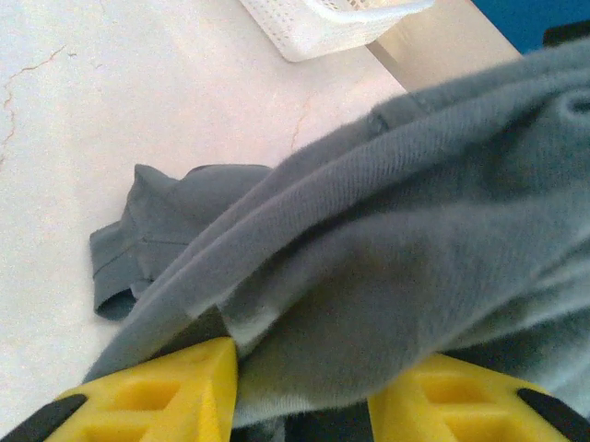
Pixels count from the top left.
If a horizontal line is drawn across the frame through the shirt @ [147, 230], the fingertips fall below it.
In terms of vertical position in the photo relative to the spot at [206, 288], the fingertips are further down.
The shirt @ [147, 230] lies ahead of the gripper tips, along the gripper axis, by 16.4 centimeters.
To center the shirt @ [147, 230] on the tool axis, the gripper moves 11.0 centimeters left and 4.9 centimeters down.
